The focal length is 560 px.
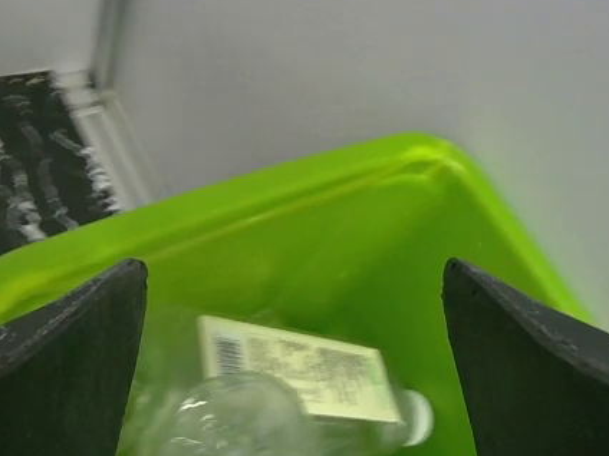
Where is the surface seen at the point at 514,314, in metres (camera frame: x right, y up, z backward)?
(0.038, -0.016, -0.103)

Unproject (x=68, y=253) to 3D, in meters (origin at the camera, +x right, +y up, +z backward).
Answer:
(-0.095, -0.010, -0.226)

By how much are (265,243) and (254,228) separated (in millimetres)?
24

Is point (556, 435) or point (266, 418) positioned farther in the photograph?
point (266, 418)

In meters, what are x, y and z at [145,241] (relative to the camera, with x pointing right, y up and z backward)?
(-0.069, -0.006, -0.244)

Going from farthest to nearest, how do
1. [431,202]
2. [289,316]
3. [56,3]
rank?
1. [56,3]
2. [289,316]
3. [431,202]

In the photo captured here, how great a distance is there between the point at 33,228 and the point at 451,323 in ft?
1.877

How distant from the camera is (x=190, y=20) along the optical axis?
0.562 meters

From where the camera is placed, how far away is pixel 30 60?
68.8 cm

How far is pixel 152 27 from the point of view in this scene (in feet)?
2.054

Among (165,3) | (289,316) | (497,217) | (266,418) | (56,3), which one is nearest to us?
(266,418)

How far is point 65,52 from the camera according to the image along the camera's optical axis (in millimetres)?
705

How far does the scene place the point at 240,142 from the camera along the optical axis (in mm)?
560

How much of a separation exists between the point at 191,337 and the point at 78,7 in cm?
52.6

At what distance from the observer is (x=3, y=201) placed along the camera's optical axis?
611mm

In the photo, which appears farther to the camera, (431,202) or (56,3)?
(56,3)

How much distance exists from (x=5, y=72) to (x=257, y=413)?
2.005ft

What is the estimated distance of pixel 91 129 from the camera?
0.699m

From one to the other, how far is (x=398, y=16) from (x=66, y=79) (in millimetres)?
515

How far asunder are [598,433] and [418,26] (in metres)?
0.326

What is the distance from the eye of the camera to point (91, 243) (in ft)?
0.761

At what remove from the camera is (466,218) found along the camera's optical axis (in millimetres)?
355
